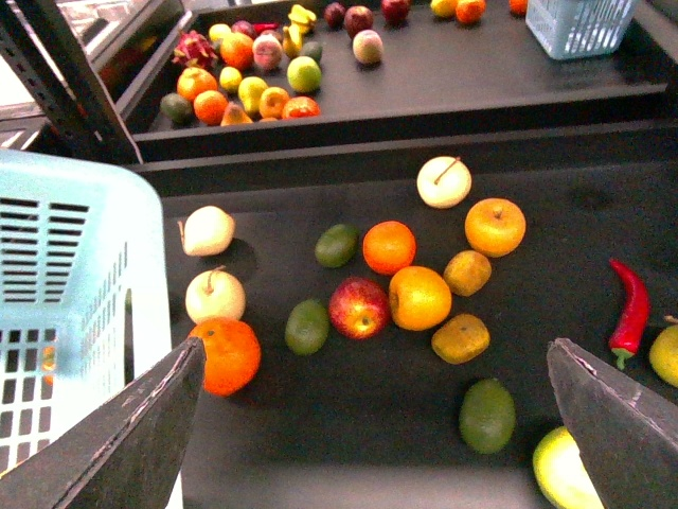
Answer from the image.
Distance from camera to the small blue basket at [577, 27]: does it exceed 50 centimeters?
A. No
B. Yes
B. Yes
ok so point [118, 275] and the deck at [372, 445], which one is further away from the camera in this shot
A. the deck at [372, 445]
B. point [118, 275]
A. the deck at [372, 445]
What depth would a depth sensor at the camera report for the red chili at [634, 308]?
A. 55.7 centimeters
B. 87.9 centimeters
A. 55.7 centimeters
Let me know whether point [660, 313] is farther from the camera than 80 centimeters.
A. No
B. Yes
A. No
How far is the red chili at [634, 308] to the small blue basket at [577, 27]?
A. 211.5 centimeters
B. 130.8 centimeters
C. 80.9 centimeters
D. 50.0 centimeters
C. 80.9 centimeters
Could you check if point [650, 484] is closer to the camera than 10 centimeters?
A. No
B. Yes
B. Yes
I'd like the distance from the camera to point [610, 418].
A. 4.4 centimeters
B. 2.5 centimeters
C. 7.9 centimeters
C. 7.9 centimeters
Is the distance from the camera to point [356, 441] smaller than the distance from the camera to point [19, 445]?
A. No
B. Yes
A. No
